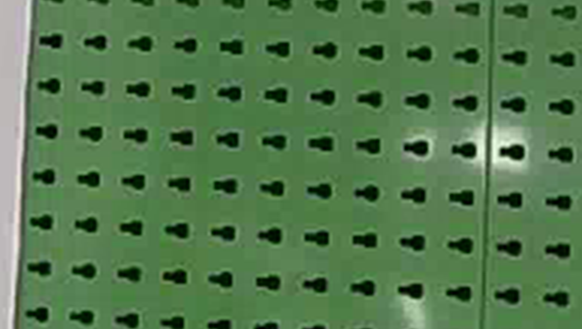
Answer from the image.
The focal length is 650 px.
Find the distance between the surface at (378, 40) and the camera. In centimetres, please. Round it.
Looks like 70 centimetres.
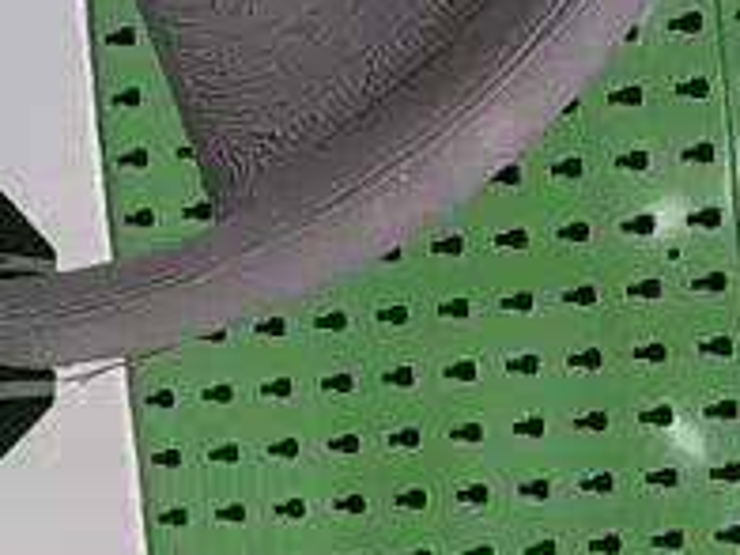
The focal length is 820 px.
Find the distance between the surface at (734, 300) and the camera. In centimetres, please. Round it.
Looks like 62 centimetres.
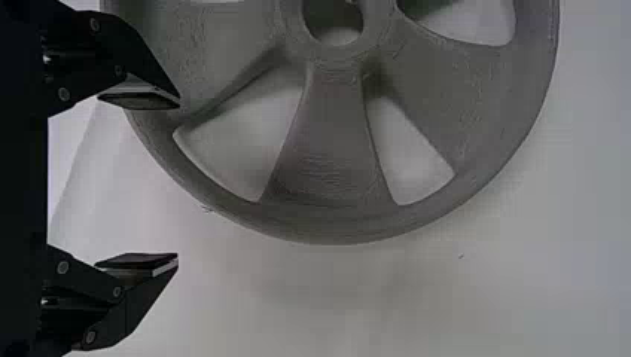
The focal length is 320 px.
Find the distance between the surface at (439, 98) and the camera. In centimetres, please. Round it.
Looks like 24 centimetres.
